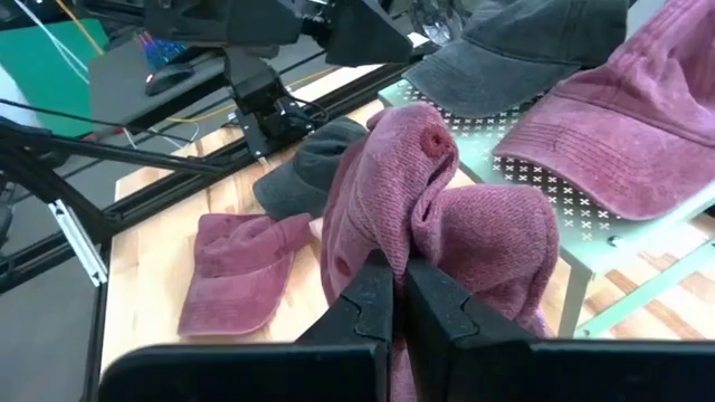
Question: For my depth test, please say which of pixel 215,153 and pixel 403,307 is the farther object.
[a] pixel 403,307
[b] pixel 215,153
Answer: b

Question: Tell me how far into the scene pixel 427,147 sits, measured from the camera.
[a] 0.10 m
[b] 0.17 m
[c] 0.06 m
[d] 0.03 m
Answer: a

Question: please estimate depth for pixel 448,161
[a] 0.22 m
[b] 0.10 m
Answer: b

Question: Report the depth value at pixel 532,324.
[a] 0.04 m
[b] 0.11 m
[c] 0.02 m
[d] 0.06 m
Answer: b

